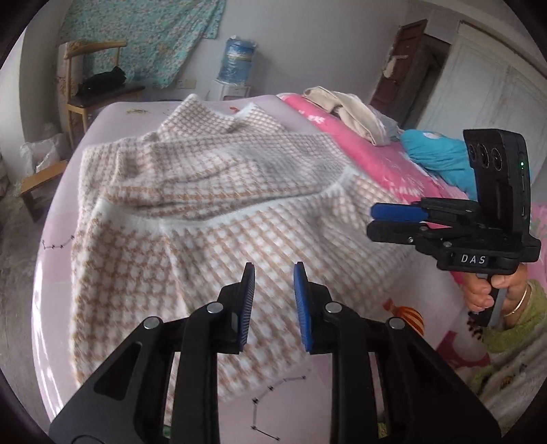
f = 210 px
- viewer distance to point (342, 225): 10.3 inches
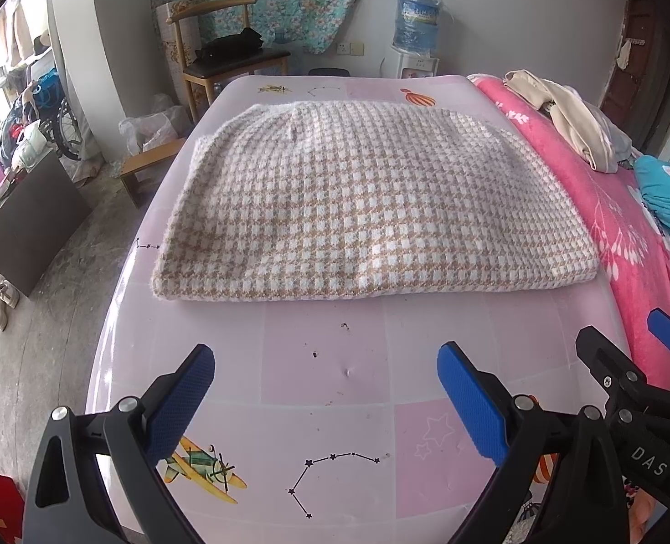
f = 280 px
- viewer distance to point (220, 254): 8.8 inches
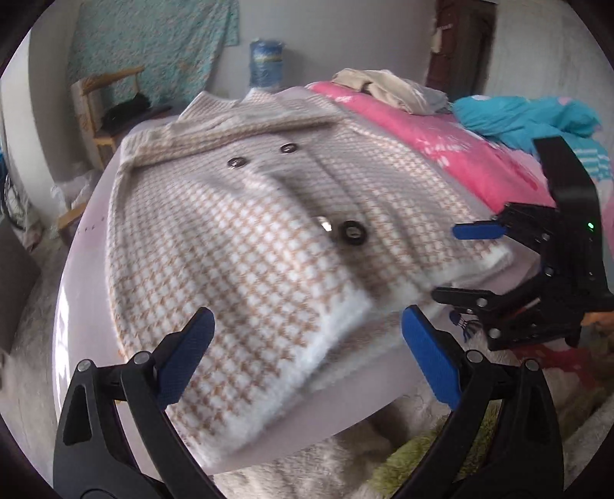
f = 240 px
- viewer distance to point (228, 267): 7.0 inches
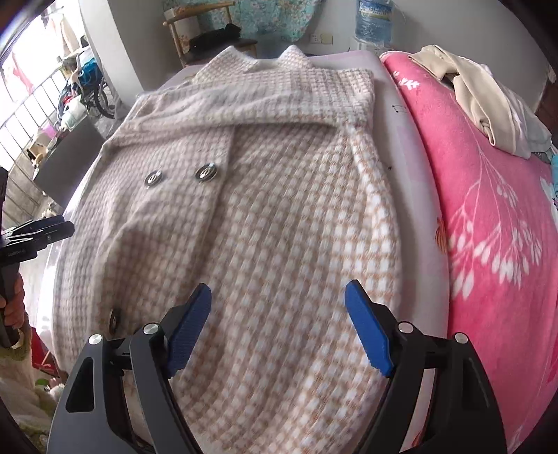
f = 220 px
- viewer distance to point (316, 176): 8.2 inches
